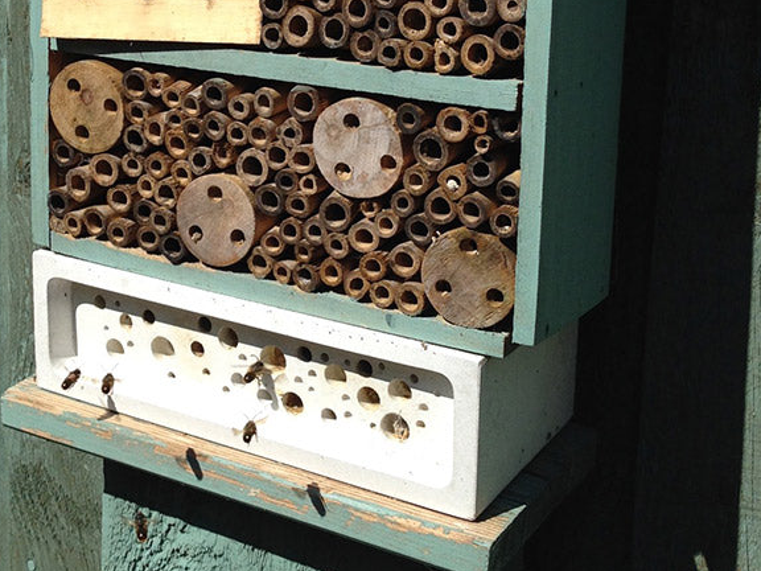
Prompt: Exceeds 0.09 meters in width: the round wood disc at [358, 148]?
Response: no

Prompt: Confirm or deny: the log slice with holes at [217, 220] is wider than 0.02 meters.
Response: yes

